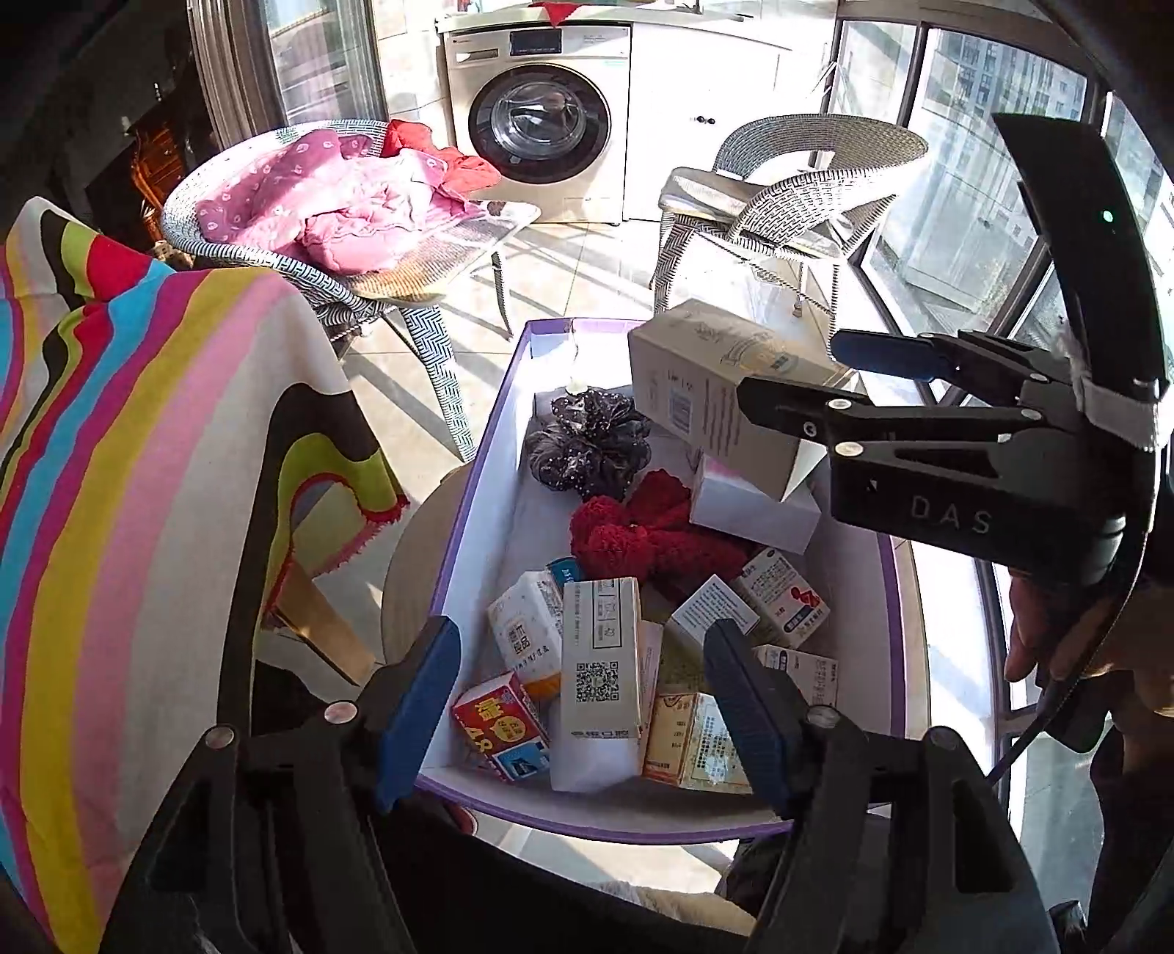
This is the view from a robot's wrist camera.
The white QR-code carton at [596, 700] has a width of 1.6 inches.
The camera depth at the white QR-code carton at [596, 700] is 8.5 inches.
Of the purple-rimmed storage box and the washing machine, the shallower in depth is the purple-rimmed storage box.
